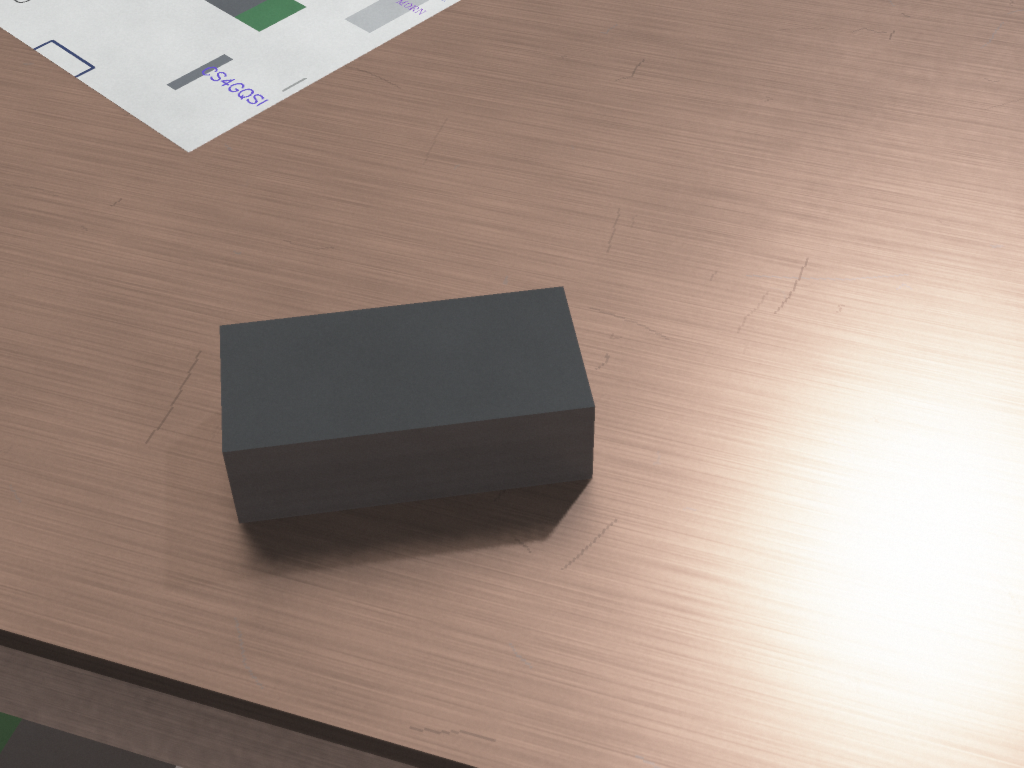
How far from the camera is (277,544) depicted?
0.898 ft

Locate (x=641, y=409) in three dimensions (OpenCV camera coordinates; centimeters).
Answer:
(2.6, 0.5, 29.6)

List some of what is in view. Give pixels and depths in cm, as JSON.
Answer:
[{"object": "block", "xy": [403, 404], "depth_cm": 27.0}]

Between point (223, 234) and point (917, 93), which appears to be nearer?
point (223, 234)

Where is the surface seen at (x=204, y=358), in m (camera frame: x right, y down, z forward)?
(-0.065, -0.005, 0.308)

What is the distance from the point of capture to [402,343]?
0.924 ft

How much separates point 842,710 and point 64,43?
10.64 inches

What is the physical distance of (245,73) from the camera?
0.381 m

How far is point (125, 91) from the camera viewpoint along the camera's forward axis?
0.376 m

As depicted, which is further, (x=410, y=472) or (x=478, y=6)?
(x=478, y=6)

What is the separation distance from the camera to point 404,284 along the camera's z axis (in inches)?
12.74

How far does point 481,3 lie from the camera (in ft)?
1.324

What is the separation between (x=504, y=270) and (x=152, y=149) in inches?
3.85

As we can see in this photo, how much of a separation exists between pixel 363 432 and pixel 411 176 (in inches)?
4.05

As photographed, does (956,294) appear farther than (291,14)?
No

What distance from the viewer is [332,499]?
27.7cm

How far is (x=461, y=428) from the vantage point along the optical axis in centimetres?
26.8
